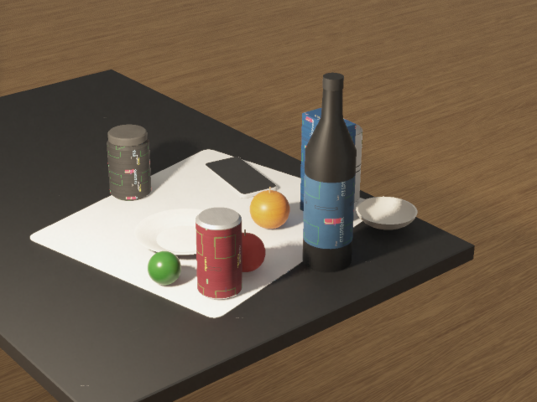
Q1. Next, the distance between the ball near 164,267 and the bowl near 386,213.
A1. 0.43 metres

Q2. Between the phone near 239,177 and the ball near 164,267, what's closest to the camera?
A2. the ball

Q3. Report the depth value at the jar near 128,162.
A3. 1.82 metres

Q4. Give me the depth of the point at 331,199.
A4. 1.59 metres

Q5. I'd like to know the distance between the jar near 128,162 and the point at 374,71.
A5. 2.83 metres

